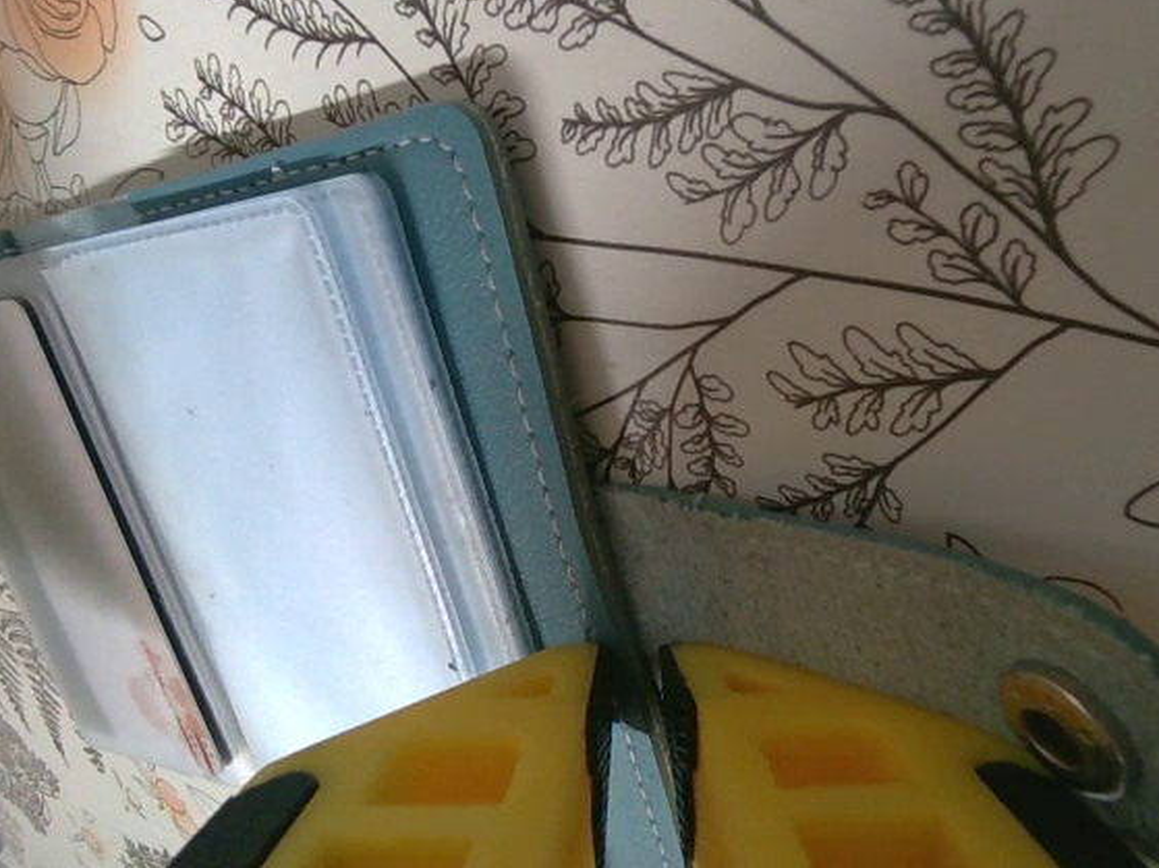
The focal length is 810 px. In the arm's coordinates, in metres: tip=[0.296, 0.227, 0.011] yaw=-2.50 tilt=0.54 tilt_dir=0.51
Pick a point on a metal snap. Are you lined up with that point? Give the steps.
Metal snap: at (1058, 721)
Spot straight below the gripper: (644, 678)
Gap right in the picture ≈ 0.041 m
Gap up in the picture ≈ 0.015 m (measured in the arm's xy plane; from this camera angle, the point appears below the landing spot)
Picture right, in the arm's axes = (cos(yaw), sin(yaw)) = (cos(-2.50), sin(-2.50)) = (-0.801, -0.598)
Picture up, in the arm's axes = (-sin(yaw), cos(yaw)) = (0.598, -0.801)
Move = gap right × picture right + gap up × picture up = 0.041 × (-0.801, -0.598) + 0.015 × (0.598, -0.801) = (-0.024, -0.037) m
New position = tip + move = (0.296, 0.227) + (-0.024, -0.037) = (0.272, 0.190) m
Length of the move = √((-0.024)² + (-0.037)²) = 0.044 m
Lined up (within 0.02 m)? 0.044 ≥ 0.02, so no
